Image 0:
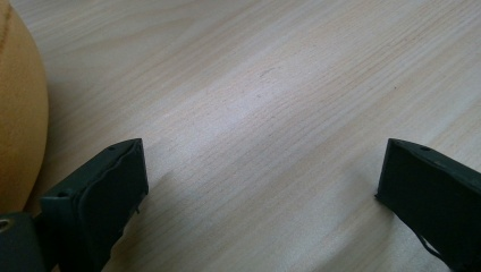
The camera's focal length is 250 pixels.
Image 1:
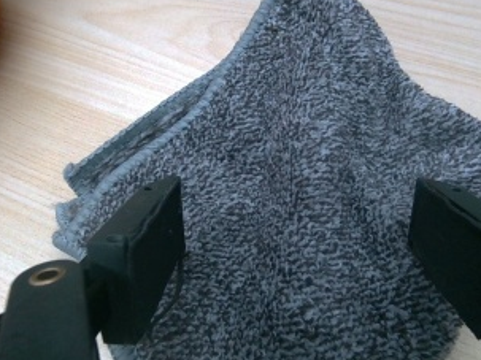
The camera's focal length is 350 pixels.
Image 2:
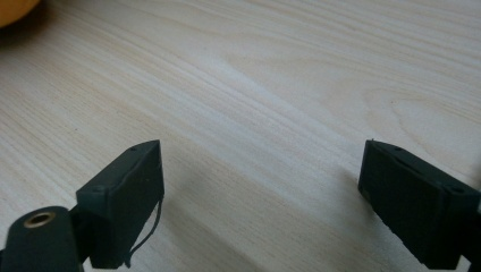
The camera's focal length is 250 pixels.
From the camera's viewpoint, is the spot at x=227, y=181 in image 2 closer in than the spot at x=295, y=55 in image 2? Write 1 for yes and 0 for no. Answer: 1
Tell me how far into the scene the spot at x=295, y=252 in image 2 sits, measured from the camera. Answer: 0.093m
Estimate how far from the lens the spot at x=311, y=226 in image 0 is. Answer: 0.093m
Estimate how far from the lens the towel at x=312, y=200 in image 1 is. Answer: 0.115m
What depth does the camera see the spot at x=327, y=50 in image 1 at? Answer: 0.152m
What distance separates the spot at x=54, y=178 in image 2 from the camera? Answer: 0.114m
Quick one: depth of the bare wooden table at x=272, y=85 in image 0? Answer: 0.123m
